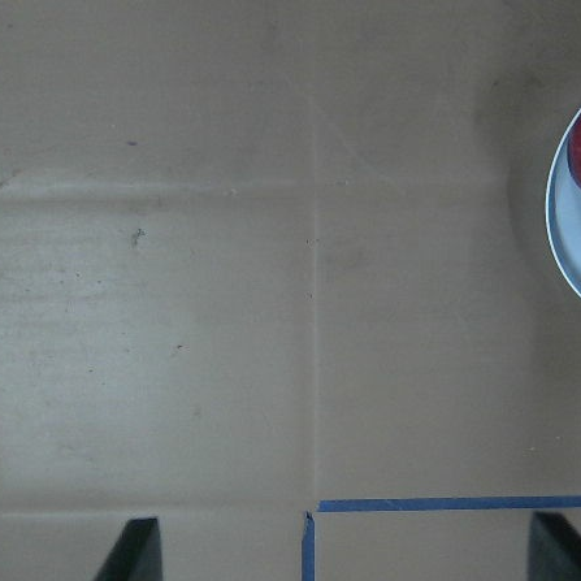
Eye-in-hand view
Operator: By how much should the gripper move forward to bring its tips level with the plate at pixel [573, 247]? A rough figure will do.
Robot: 0.26 m
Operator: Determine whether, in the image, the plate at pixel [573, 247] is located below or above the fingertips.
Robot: above
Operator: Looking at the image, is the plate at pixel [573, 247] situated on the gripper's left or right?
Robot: right
